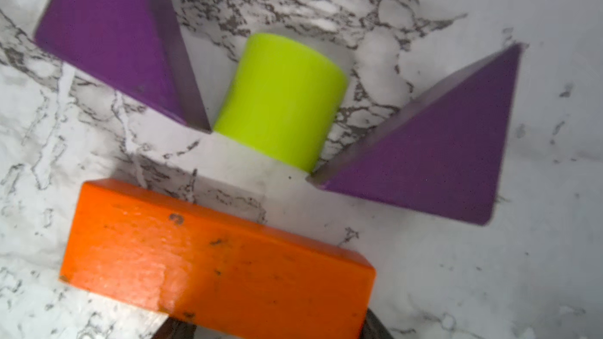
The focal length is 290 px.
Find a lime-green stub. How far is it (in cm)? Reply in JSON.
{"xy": [281, 97], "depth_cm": 8.0}
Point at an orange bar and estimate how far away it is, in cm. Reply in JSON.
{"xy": [218, 267], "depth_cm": 8.2}
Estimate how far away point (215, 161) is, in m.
0.097
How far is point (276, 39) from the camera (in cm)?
8.0
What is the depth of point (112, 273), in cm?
8.3
